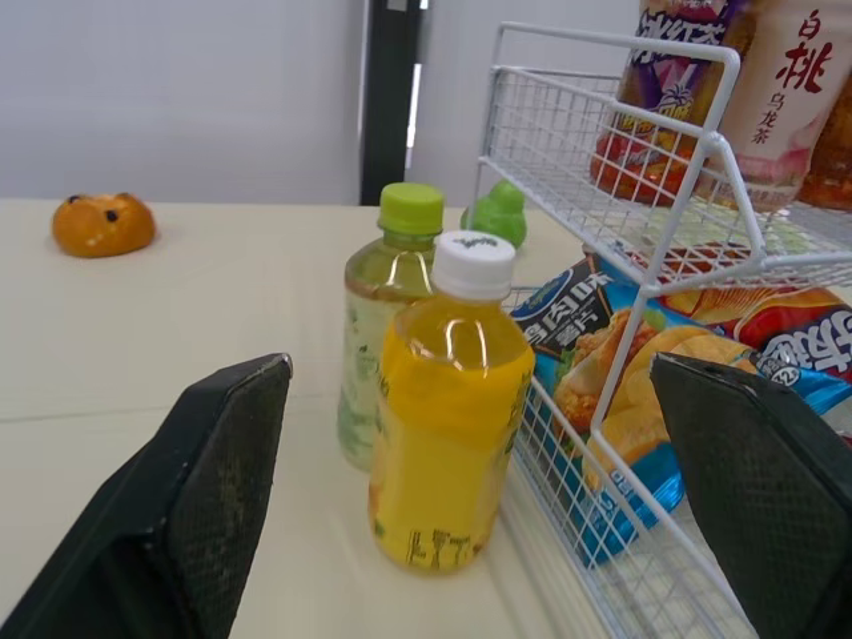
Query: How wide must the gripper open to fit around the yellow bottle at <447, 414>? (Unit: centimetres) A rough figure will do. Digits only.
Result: 6
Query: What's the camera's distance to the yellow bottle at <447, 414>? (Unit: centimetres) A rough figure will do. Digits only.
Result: 21
